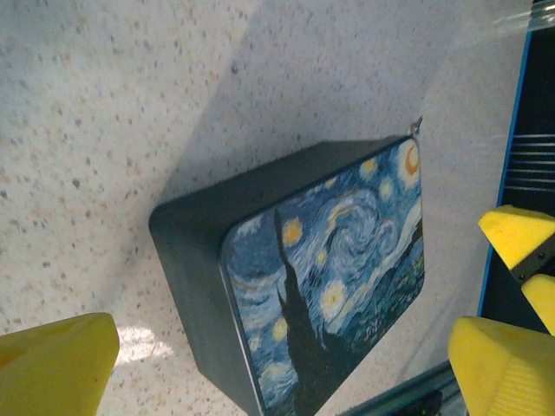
What's the camera depth reading for the spot at pixel (400,126)? (in cm)
Answer:
36.5 cm
Need depth of the spot at pixel (449,165) from the camera. (in cm)
Answer:
47.3 cm
Please tell me the depth of the spot at pixel (303,165) as seen from the camera. (in cm)
Answer:
20.8 cm
Which is farther from the spot the photo was taken from, the spot at pixel (370,27) or the spot at pixel (227,357)?
Answer:
the spot at pixel (370,27)
Depth comparison between the spot at pixel (65,277) and the spot at pixel (408,177): which is farther?
Answer:
the spot at pixel (408,177)
